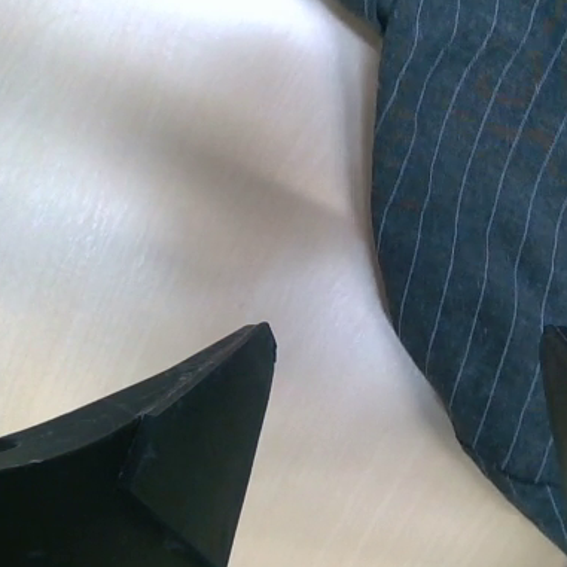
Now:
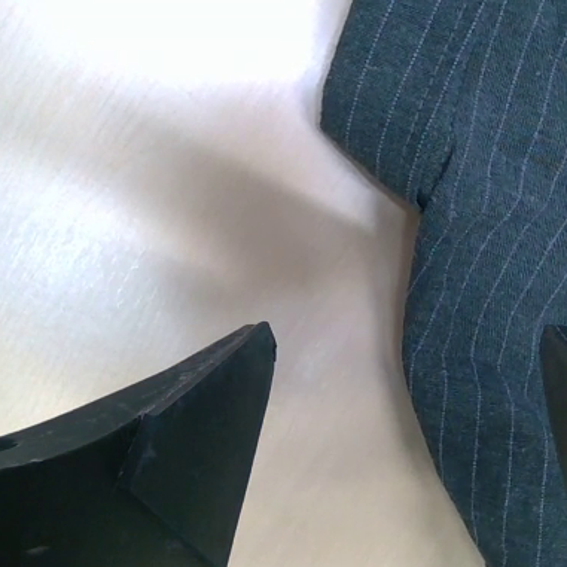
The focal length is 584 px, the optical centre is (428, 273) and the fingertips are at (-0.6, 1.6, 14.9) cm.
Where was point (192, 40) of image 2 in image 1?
out of view
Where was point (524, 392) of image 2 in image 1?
[514, 269]
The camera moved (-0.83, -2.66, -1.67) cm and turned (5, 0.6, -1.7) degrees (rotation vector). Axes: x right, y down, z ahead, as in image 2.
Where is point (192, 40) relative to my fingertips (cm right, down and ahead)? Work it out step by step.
Same point in image 1: out of view, so can't triangulate
Estimated depth ≈ 15.7 cm
Right of the camera = (x - centre x) × depth / focal length = (192 - 428) × 15.7 / 584 = -6.3 cm
Down from the camera = (y - centre y) × depth / focal length = (40 - 273) × 15.7 / 584 = -6.3 cm
Offset = (right, down, depth) - fingertips = (-6.3, -6.3, 15.7) - (-0.6, 1.6, 14.9) = (-5.7, -7.9, 0.8) cm
Between the fingers? no
